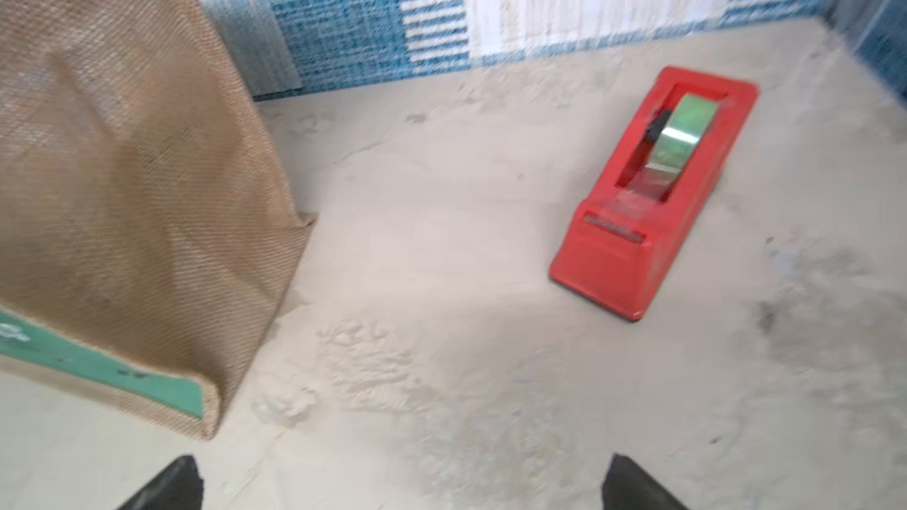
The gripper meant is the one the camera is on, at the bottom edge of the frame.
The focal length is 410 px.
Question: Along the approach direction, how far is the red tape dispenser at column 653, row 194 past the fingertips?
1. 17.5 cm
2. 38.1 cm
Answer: 1.

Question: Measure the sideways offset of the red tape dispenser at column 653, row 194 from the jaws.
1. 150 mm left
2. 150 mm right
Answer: 2.

